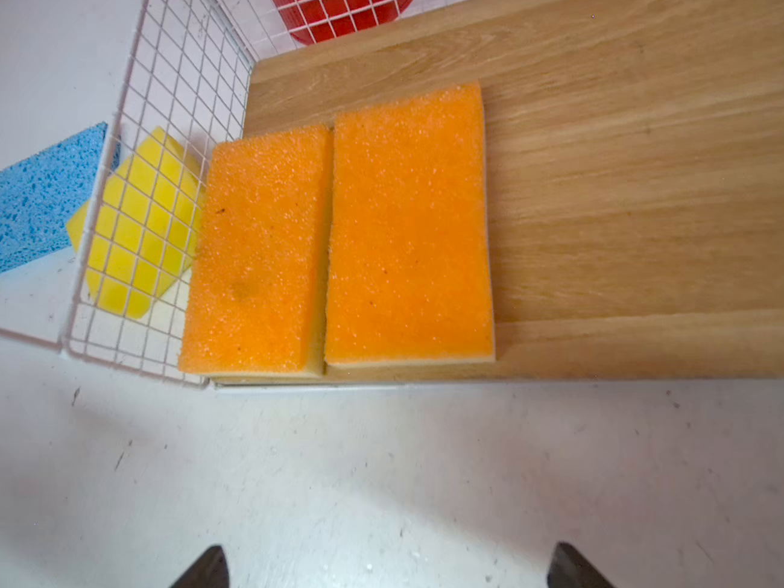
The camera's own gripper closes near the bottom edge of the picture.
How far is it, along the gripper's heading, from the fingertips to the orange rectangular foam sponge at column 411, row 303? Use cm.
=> Around 8.9 cm forward.
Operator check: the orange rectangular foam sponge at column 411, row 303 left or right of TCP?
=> Hmm, right.
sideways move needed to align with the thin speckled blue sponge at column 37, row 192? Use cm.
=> Roughly 24.3 cm to the left.
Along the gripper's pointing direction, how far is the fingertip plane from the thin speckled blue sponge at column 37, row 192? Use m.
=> Close to 0.243 m.
